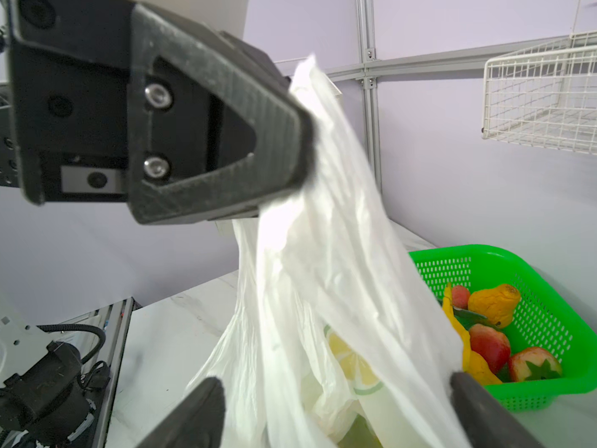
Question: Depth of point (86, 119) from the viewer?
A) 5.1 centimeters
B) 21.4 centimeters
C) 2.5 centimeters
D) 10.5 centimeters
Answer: D

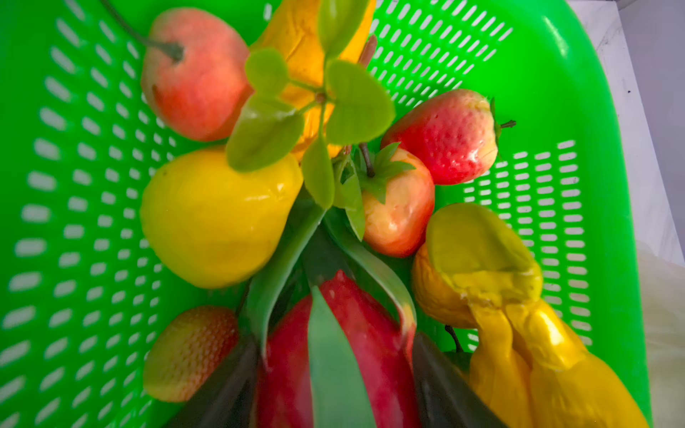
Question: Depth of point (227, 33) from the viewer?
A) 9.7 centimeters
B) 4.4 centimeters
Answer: A

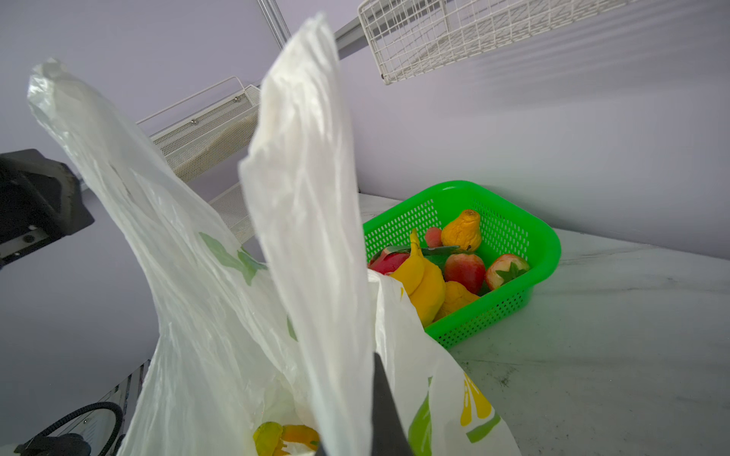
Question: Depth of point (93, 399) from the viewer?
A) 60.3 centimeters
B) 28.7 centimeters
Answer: A

